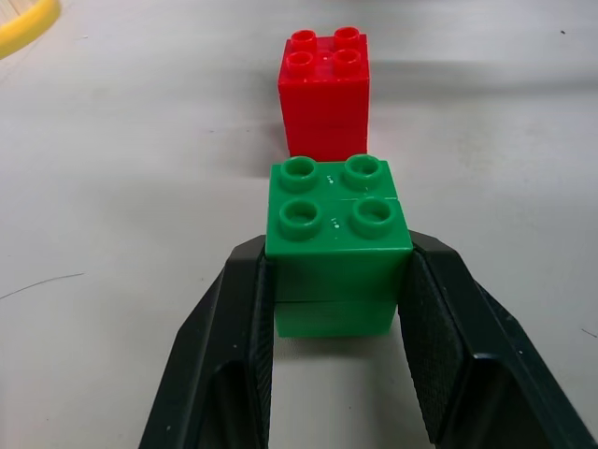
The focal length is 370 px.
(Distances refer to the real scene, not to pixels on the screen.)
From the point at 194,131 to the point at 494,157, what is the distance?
0.127 metres

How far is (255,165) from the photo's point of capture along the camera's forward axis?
0.150 metres

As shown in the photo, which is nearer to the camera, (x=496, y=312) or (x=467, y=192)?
(x=496, y=312)

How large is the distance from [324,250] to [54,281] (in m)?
0.101

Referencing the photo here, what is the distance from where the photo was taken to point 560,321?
3.81 inches

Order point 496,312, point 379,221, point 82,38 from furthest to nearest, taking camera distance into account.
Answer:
1. point 82,38
2. point 379,221
3. point 496,312

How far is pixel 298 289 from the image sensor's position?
0.090m

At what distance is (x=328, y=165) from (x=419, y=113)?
7.8 cm

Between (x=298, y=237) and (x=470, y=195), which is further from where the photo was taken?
(x=470, y=195)

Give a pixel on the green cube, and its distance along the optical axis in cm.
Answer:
(336, 235), 8.3 cm

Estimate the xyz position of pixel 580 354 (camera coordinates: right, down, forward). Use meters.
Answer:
(0.071, 0.033, 0.091)

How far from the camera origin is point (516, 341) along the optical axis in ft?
0.201

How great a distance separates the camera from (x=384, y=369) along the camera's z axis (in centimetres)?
9.1

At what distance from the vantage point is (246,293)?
0.232ft

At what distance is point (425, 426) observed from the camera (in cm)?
8.2

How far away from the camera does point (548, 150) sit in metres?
0.140

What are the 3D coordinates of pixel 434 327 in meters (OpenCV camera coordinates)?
(0.025, 0.019, 0.069)

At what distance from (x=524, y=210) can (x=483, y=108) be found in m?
0.058
